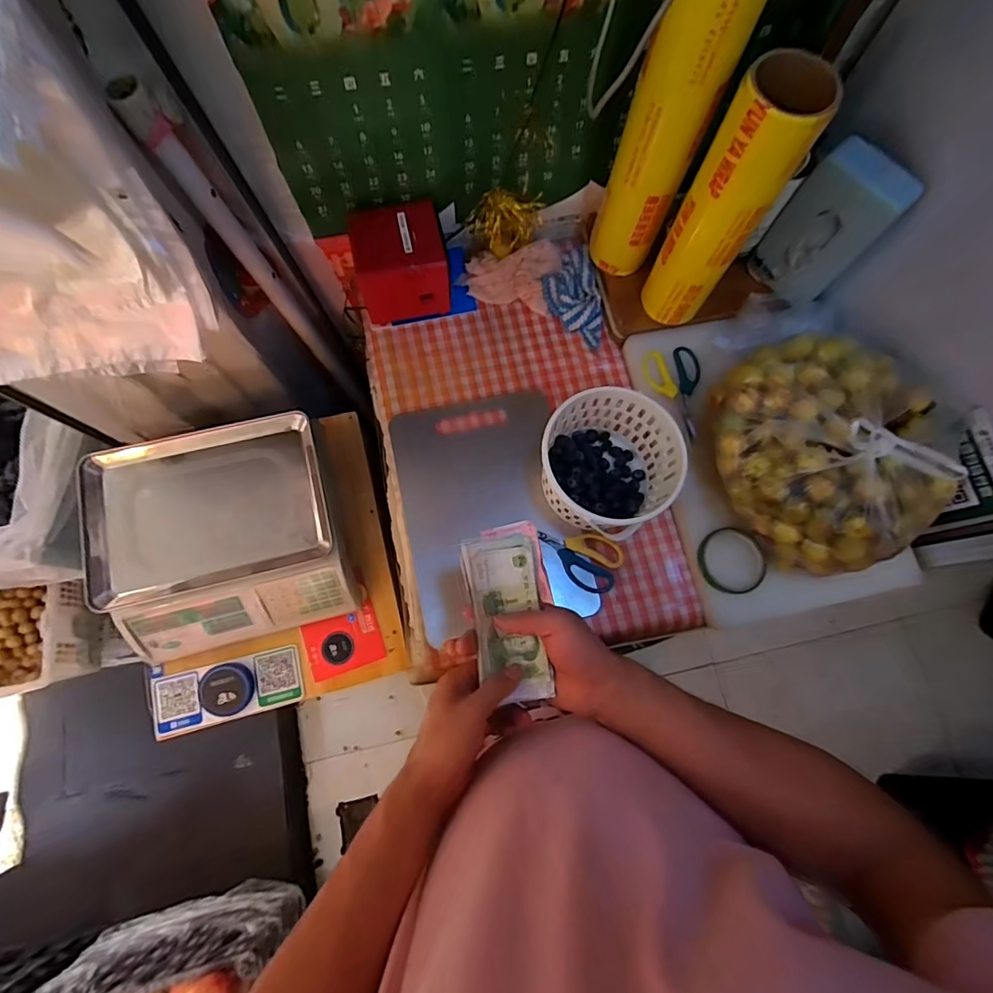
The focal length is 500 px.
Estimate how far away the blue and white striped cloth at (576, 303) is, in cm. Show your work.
Edge pixels: (569, 246), (591, 349)
Physical span ~ 16.5 cm
Span in pixels = sqrt((591 - 569)**2 + (349 - 246)**2) = 105 px
Distance from the camera = focal length * physical span / span in pixels = 500 * 16.5 / 105 = 78.6 cm
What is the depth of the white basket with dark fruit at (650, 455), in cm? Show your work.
Edge pixels: (617, 387), (617, 540)
Physical span ~ 20.6 cm
Span in pixels = 540 - 387 = 153 px
Distance from the camera = focal length * physical span / span in pixels = 500 * 20.6 / 153 = 67.3 cm
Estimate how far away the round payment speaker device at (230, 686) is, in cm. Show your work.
Edge pixels: (198, 689), (255, 689)
Physical span ~ 9.0 cm
Span in pixels = 255 - 198 = 57 px
Distance from the camera = focal length * physical span / span in pixels = 500 * 9.0 / 57 = 78.9 cm
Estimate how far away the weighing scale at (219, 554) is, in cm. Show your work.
Edge pixels: (83, 576), (332, 508)
Physical span ~ 40.3 cm
Span in pixels = sqrt((332 - 83)**2 + (576 - 508)**2) = 258 px
Distance from the camera = focal length * physical span / span in pixels = 500 * 40.3 / 258 = 78.1 cm
